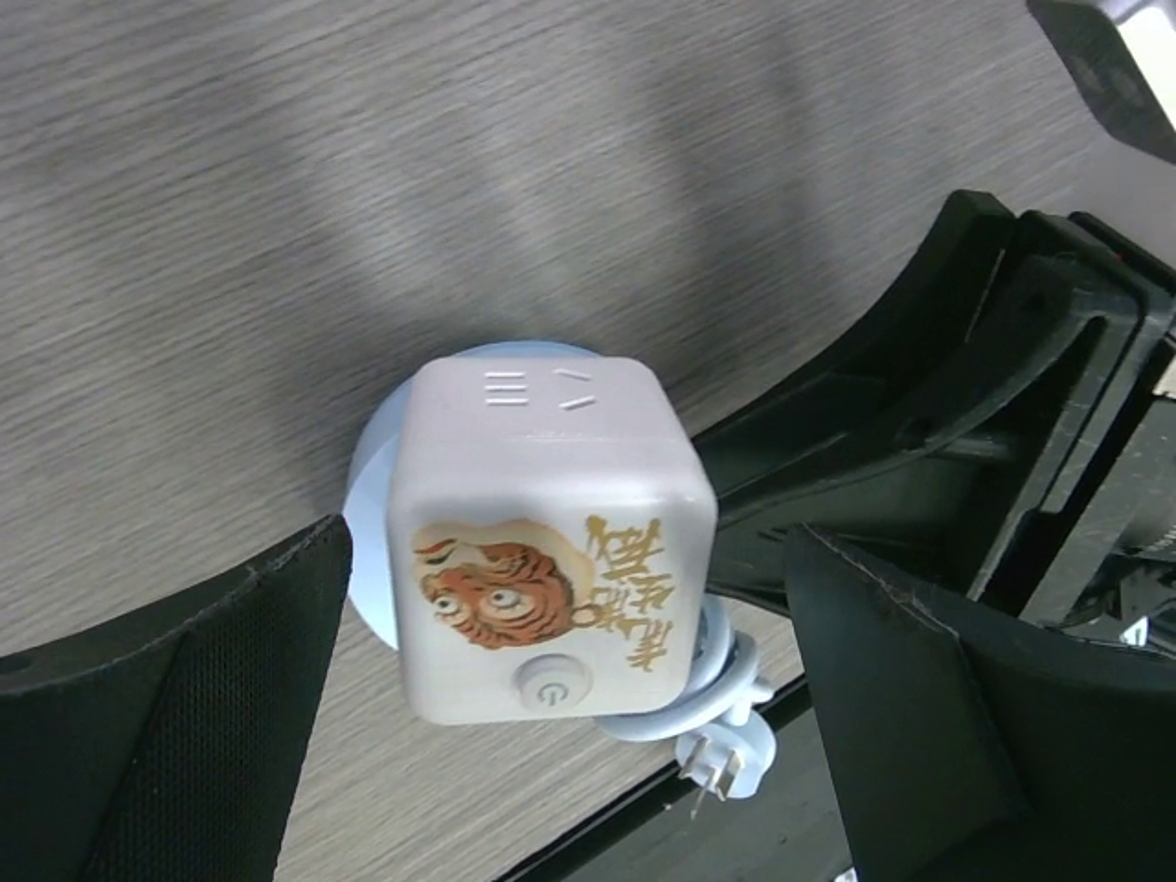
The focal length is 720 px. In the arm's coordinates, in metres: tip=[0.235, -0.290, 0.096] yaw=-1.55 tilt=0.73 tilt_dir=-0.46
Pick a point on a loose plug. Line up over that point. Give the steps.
Loose plug: pixel (713, 768)
Where the gripper would land: (573, 533)
Error right in the picture ≈ 0.071 m
Error up in the picture ≈ -0.114 m
Picture right, in the arm's axes = (cos(yaw), sin(yaw)) = (cos(-1.55), sin(-1.55)) = (0.021, -1.000)
Picture up, in the arm's axes = (-sin(yaw), cos(yaw)) = (1.000, 0.021)
Move = error right * picture right + error up * picture up = 0.071 * (0.021, -1.000) + (-0.114) * (1.000, 0.021) = (-0.113, -0.073) m
Target = tip + move = (0.235, -0.290) + (-0.113, -0.073) = (0.122, -0.363) m
Length of the move = sqrt((-0.113)^2 + (-0.073)^2) = 0.135 m
Lined up already (within 0.02 m)? 0.135 >= 0.02, so no
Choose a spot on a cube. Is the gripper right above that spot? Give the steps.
Cube: pixel (552, 531)
Where the gripper would land: (573, 533)
Error right in the picture ≈ -0.016 m
Error up in the picture ≈ 0.012 m
Picture right, in the arm's axes = (cos(yaw), sin(yaw)) = (cos(-1.55), sin(-1.55)) = (0.021, -1.000)
Picture up, in the arm's axes = (-sin(yaw), cos(yaw)) = (1.000, 0.021)
Move = error right * picture right + error up * picture up = -0.016 * (0.021, -1.000) + 0.012 * (1.000, 0.021) = (0.012, 0.016) m
Target = tip + move = (0.235, -0.290) + (0.012, 0.016) = (0.247, -0.274) m
Length of the move = sqrt(0.012^2 + 0.016^2) = 0.02000 m
Lined up (within 0.02 m)? 0.02000 >= 0.02, so no
